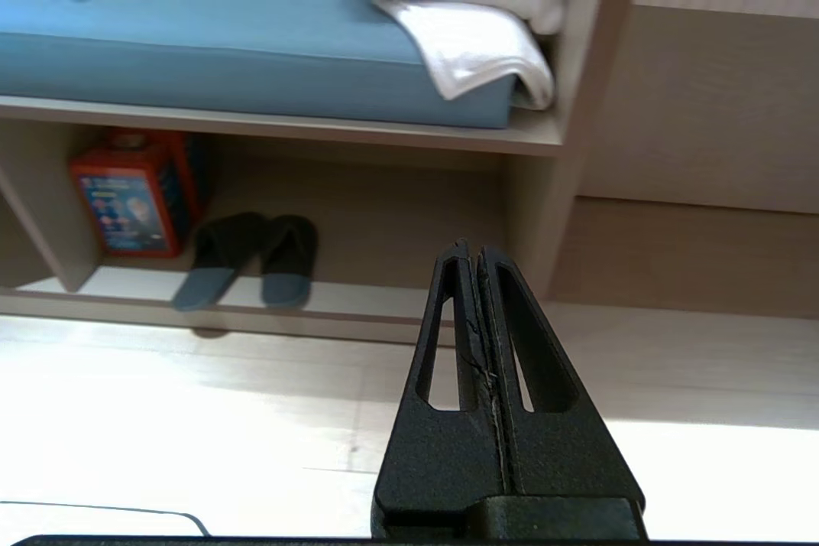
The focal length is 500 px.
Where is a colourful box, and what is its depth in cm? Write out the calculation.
Position in the image: (126, 178)
Edge pixels: (113, 148), (159, 256)
Size in pixels = √((159 - 113)² + (256 - 148)²) = 117 px
Actual size ≈ 20.5 cm
Distance from the camera = focal length × actual size / size in pixels = 500 × 20.5 / 117 = 87.6 cm
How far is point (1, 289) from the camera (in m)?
0.86
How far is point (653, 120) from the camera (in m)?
1.13
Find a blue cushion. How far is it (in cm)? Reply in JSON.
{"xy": [313, 58], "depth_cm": 60.7}
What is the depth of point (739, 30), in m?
0.99
